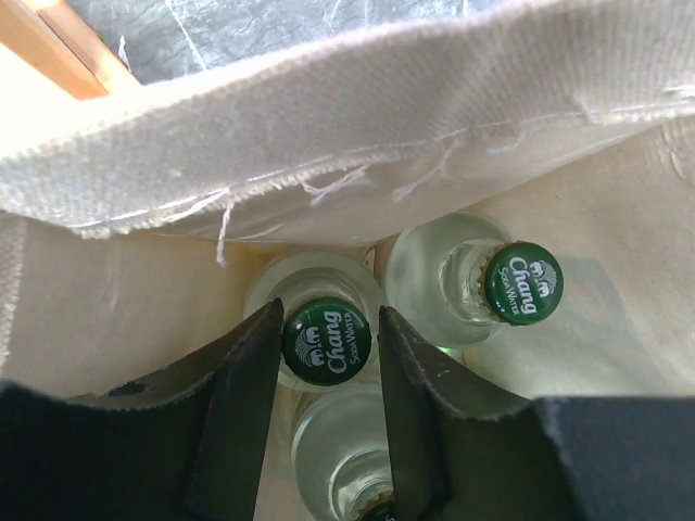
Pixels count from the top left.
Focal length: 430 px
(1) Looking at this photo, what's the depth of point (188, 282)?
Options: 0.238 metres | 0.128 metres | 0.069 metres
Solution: 0.128 metres
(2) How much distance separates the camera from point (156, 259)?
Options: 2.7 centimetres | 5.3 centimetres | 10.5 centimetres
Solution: 10.5 centimetres
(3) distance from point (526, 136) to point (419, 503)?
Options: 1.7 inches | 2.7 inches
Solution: 2.7 inches
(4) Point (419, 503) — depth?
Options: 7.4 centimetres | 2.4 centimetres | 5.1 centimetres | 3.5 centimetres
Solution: 7.4 centimetres
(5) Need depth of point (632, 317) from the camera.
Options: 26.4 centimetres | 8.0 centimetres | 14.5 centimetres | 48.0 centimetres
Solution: 14.5 centimetres
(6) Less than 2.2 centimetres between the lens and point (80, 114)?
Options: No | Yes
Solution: No
